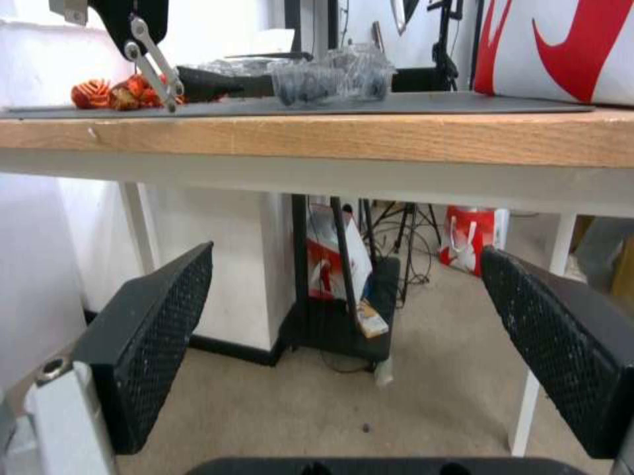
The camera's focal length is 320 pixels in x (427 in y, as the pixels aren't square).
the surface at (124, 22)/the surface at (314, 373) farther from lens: The surface at (314, 373).
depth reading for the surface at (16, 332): 121cm.
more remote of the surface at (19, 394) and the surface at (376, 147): The surface at (19, 394).
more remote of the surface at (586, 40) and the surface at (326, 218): The surface at (326, 218).
